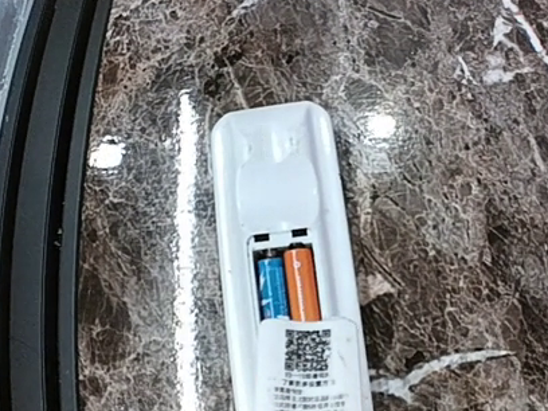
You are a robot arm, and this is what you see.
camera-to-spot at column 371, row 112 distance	19.4 centimeters
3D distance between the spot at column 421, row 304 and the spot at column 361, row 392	8.6 centimeters
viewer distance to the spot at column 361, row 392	9.1 centimeters
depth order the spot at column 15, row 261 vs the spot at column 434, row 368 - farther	The spot at column 15, row 261
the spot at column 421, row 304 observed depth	16.8 centimeters
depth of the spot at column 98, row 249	19.2 centimeters
